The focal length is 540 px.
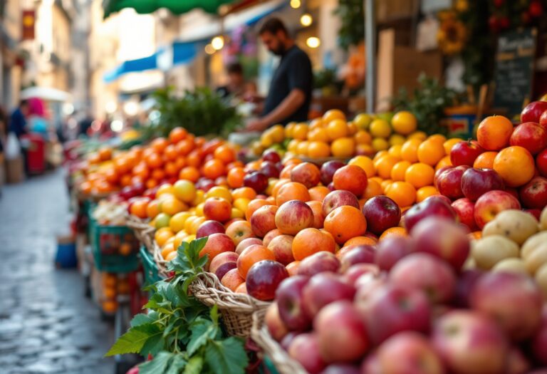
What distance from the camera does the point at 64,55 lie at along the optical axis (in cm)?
4738

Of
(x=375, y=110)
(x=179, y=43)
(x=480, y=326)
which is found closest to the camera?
(x=480, y=326)

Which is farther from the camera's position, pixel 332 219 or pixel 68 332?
pixel 68 332

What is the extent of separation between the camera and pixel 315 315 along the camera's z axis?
56.9 inches

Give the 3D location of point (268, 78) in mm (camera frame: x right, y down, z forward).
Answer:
(-123, -2877, 14250)

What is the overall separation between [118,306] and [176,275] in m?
2.59

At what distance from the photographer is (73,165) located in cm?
806

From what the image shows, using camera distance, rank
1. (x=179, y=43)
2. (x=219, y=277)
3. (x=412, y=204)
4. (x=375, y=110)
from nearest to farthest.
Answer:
(x=219, y=277) → (x=412, y=204) → (x=375, y=110) → (x=179, y=43)

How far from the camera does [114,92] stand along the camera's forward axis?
59656 millimetres

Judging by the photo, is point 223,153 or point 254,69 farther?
point 254,69

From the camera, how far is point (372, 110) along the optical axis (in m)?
5.34

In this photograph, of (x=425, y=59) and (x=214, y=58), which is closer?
(x=425, y=59)

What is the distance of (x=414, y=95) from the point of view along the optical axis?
4957 millimetres

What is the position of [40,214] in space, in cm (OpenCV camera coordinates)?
(-487, 57, 1120)

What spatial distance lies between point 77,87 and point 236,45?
47.9 meters

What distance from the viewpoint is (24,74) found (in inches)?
1147

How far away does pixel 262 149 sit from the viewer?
468cm

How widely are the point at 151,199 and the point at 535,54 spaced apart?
16.6 ft

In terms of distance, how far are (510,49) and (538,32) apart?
0.54 m

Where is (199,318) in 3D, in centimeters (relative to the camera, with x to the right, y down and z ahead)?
(-28, 50, 204)

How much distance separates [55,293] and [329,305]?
537cm

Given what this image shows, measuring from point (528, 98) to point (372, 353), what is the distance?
4.98 meters

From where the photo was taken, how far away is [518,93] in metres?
6.31
